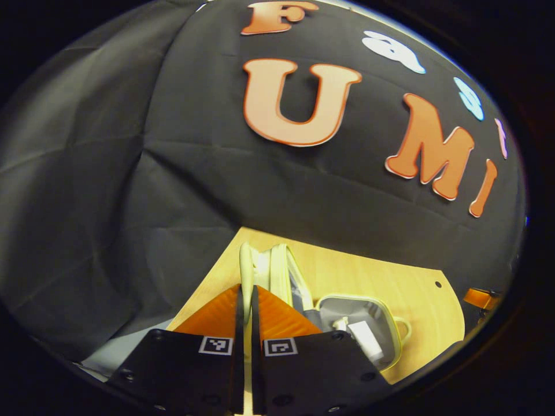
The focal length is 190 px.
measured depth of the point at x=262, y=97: 42.6 cm
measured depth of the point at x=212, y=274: 46.7 cm
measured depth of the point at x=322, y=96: 40.4 cm
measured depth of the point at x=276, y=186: 58.8 cm
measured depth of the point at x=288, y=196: 60.5 cm
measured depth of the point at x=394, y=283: 56.4 cm
